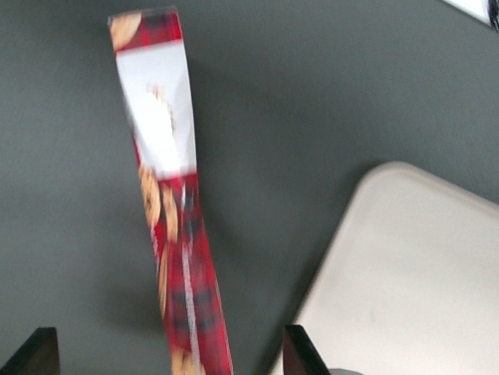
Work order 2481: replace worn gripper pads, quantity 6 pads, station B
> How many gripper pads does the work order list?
The work order lists 6 pads.
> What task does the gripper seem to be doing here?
It may be getting ready to pick up the long, narrow packet, though the photo doesn't show that for certain.
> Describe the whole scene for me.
A long, narrow red plaid packet with a white panel and pictures of what look like cookies lies on a dark grey surface. Part of a pale, round-cornered object that could be a tray or lid fills the lower right. Dark gripper tips show at the bottom edge, and a bit of something white and black is in the top right corner.
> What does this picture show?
It shows a slim red plaid packet on a dark grey surface beside a pale, round-cornered object, with dark gripper tips at the bottom edge.
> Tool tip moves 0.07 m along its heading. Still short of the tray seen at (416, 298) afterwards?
yes
